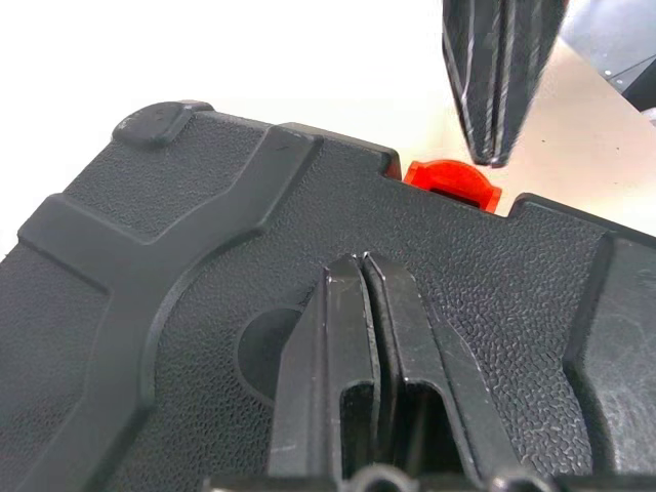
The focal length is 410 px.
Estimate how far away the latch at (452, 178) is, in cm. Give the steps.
Physical size ~ 3.0 cm
Edges: (410, 164), (501, 195)
Apparent size = sqrt((501 - 410)**2 + (195 - 164)**2) = 96 px
Depth = focal length * physical size / apparent size = 410 * 3.0 / 96 = 12.8 cm
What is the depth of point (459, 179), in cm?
12.8
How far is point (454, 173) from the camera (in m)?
0.13
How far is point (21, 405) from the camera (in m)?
0.11
